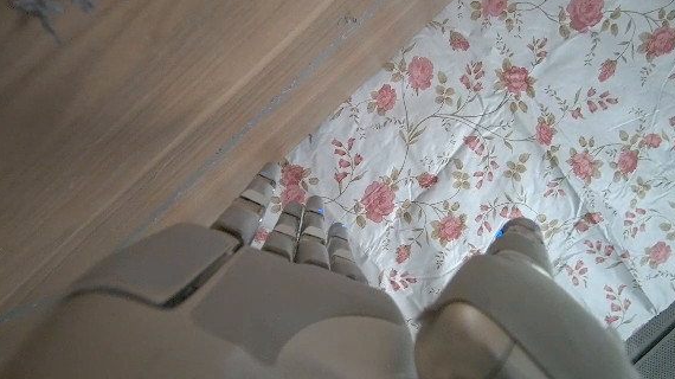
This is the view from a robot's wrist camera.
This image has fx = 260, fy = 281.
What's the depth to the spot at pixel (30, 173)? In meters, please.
Roughly 0.15 m.
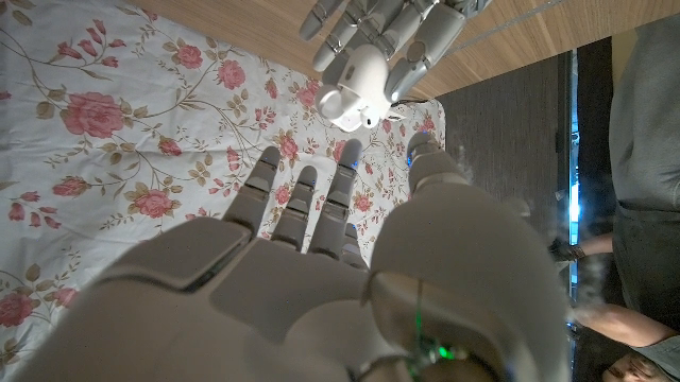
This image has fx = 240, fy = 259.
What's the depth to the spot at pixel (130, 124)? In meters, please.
Roughly 0.48 m.
